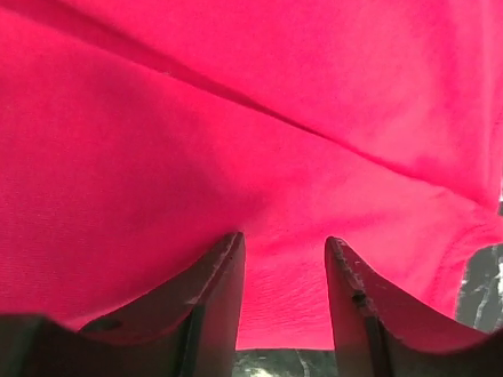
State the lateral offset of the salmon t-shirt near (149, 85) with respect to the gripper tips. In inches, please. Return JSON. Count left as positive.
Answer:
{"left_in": 1.5}
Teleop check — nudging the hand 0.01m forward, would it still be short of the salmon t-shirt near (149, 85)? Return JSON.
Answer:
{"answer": true}
